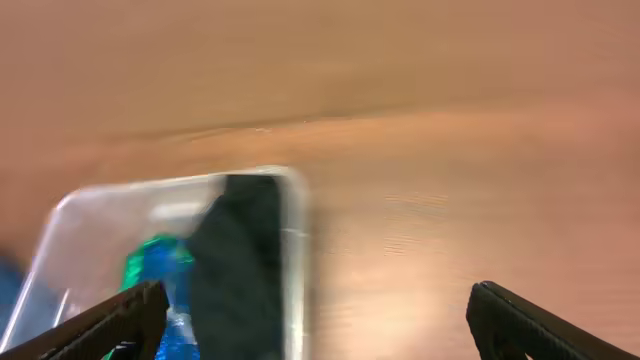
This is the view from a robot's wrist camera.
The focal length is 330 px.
Q: What side-to-side motion aligns the claw with the black cloth @ column 234, row 240 in cm?
A: left by 8.2
Q: Forward gap along the gripper's axis between gripper tips and the black cloth @ column 234, row 240 in cm? Number only.
A: 19.3
